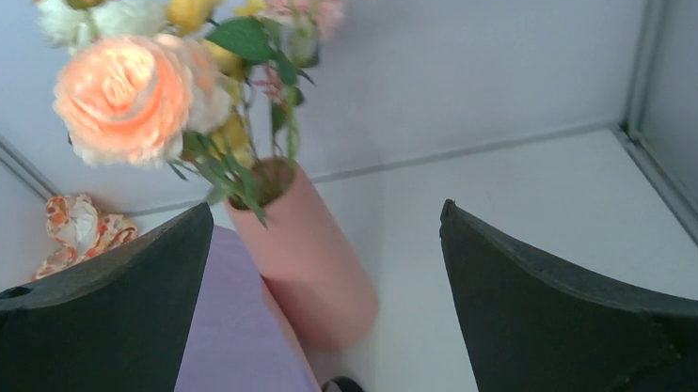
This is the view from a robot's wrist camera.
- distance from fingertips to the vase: 322 mm.
